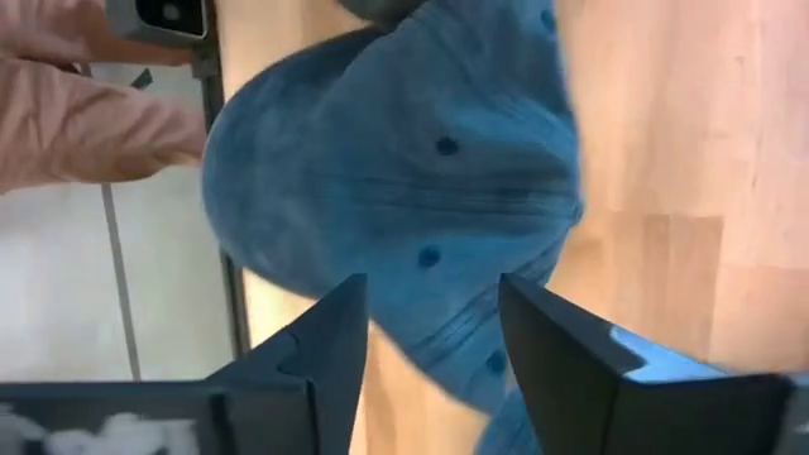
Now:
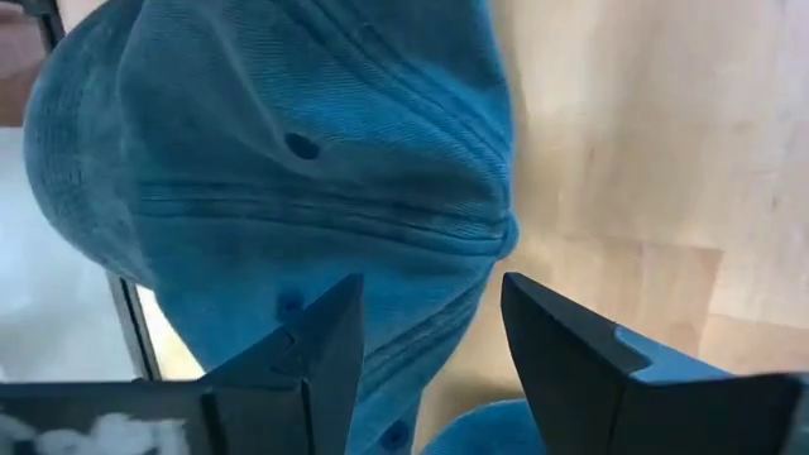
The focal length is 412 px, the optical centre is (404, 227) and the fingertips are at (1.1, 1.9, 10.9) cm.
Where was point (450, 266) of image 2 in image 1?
[540, 227]
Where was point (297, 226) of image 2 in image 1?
[427, 209]
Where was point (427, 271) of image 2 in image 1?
[523, 231]
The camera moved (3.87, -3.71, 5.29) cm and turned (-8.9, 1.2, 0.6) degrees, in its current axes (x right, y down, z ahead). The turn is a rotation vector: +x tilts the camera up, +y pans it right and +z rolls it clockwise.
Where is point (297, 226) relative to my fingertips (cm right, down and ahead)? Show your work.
Match in image 1: (427, 209)
Lens distortion: small
Corrected for the turn = (427, 209) rotated by (8.9, -1.2, -0.6) degrees = (418, 144)
Parallax in x = 418 - 297 = 121 px
Pixels from centre = 418 - 404 = 14 px
Depth = (focal length * move right - pixels from centre * move ahead) / parallax = (412 * 3.87 - 14 * 5.29) / 121 = (1594.44 - 74.06) / 121 = 1520.38 / 121 = 12.6 cm
Right of the camera = (x - centre x) * depth / focal length = (297 - 404) * 12.6 / 412 = -3.3 cm
Down from the camera = (y - centre y) * depth / focal length = (226 - 227) * 12.6 / 412 = 0.0 cm
Offset = (right, down, depth) - fingertips = (-3.3, 0.0, 12.6) - (1.1, 1.9, 10.9) = (-4.4, -1.9, 1.7) cm
Would the fingertips close on that exact spot? no
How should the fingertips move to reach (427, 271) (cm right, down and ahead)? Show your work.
Match in image 1: (523, 231)
Lens distortion: small
Corrected for the turn = (523, 231) rotated by (8.9, -1.2, -0.6) degrees = (515, 166)
Parallax in y = 166 - 271 = -105 px
Pixels from centre = 166 - 227 = -61 px
Depth = (focal length * move down - pixels from centre * move ahead) / parallax = (412 * (-3.71) - (-61) * 5.29) / (-105) = (-1528.52 - (-322.69)) / (-105) = -1205.83 / (-105) = 11.5 cm
Right of the camera = (x - centre x) * depth / focal length = (427 - 404) * 11.5 / 412 = 0.6 cm
Down from the camera = (y - centre y) * depth / focal length = (271 - 227) * 11.5 / 412 = 1.2 cm
Offset = (right, down, depth) - fingertips = (0.6, 1.2, 11.5) - (1.1, 1.9, 10.9) = (-0.5, -0.7, 0.6) cm
Would the fingertips close on that exact spot? maybe
